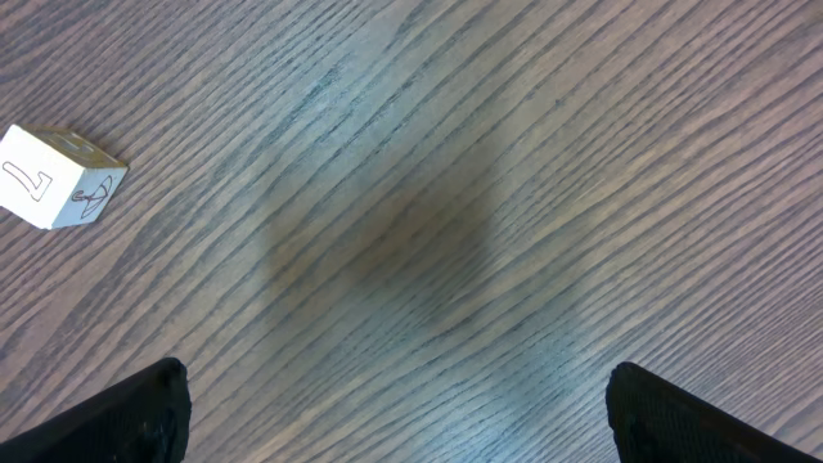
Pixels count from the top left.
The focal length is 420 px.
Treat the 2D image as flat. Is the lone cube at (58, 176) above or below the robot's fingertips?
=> Above.
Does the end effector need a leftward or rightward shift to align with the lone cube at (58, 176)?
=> Left.
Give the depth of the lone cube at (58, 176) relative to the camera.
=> About 15.8cm.
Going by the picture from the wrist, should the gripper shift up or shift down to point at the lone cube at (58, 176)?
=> Up.
